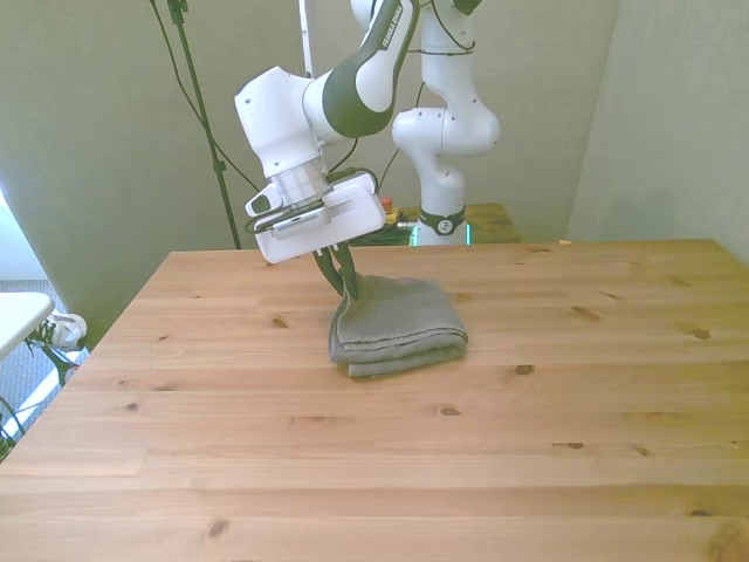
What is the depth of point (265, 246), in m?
0.715
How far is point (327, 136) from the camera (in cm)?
66.2
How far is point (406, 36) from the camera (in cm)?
65.0
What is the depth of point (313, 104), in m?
0.635
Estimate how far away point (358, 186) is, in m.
0.652
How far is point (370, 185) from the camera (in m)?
0.663
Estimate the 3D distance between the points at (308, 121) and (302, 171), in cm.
8.0
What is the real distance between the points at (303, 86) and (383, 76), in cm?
12.5
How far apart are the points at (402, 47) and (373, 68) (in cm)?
7.7
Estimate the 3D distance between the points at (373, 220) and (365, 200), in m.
0.031
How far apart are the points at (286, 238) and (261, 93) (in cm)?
20.6
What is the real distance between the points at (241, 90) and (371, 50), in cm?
17.8
